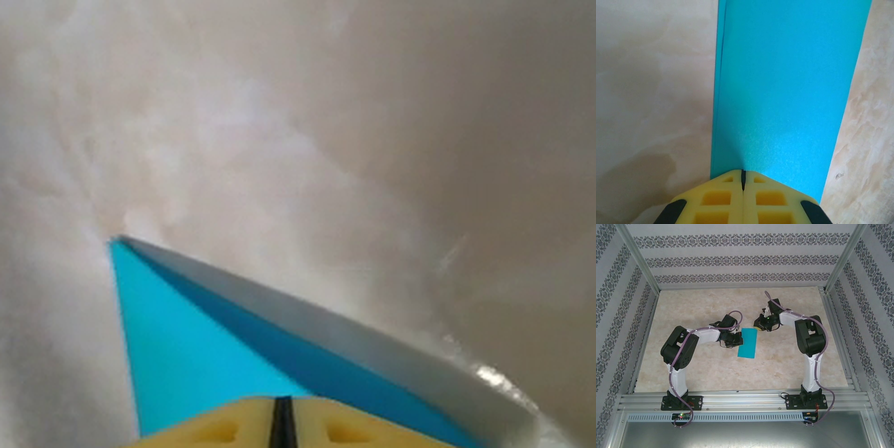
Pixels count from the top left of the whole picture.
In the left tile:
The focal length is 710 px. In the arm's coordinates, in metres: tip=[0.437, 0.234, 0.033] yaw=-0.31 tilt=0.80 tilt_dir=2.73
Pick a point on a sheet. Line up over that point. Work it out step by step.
Sheet: pixel (185, 344)
Where the gripper would land: (383, 360)
Error right in the picture ≈ -0.047 m
Error up in the picture ≈ -0.020 m (measured in the arm's xy plane; from this camera angle, the point appears above the landing spot)
Picture right, in the arm's axes = (cos(yaw), sin(yaw)) = (cos(-0.31), sin(-0.31)) = (0.952, -0.305)
Picture up, in the arm's axes = (-sin(yaw), cos(yaw)) = (0.305, 0.952)
Move = error right · picture right + error up · picture up = -0.047 · (0.952, -0.305) + (-0.020) · (0.305, 0.952) = (-0.051, -0.005) m
New position = tip + move = (0.437, 0.234) + (-0.051, -0.005) = (0.386, 0.229) m
Distance to move = √((-0.051)² + (-0.005)²) = 0.051 m
Lined up before moving (within 0.02 m)? 0.051 ≥ 0.02, so no
